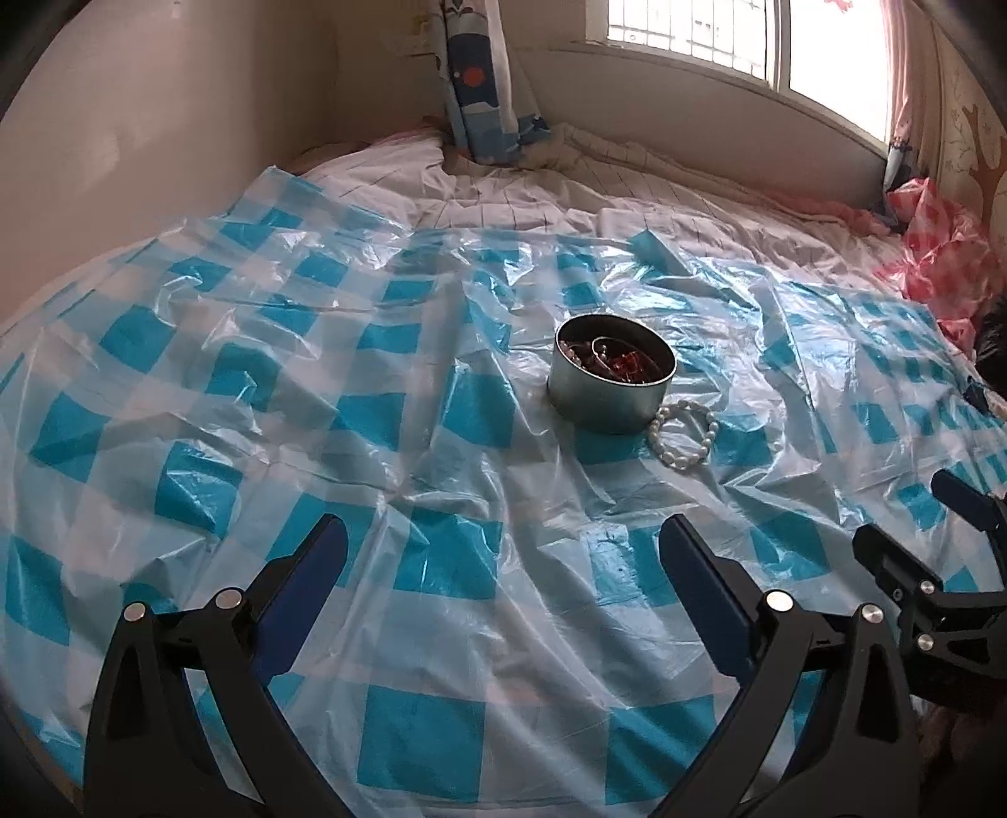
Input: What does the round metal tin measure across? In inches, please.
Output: 3.6
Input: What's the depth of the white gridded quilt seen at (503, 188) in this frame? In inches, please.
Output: 29.0
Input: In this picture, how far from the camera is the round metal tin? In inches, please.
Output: 10.3
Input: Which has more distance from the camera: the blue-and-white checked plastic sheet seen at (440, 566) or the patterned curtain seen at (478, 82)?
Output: patterned curtain
